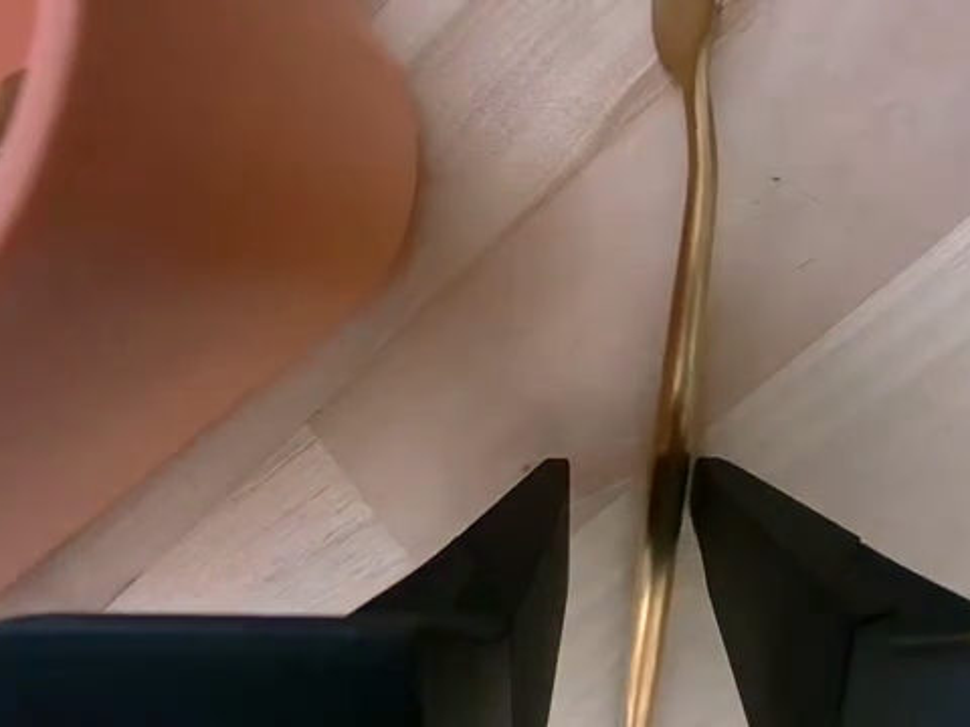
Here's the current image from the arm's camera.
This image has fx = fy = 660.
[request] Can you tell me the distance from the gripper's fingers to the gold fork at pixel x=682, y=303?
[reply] My estimate: 3.1 cm.
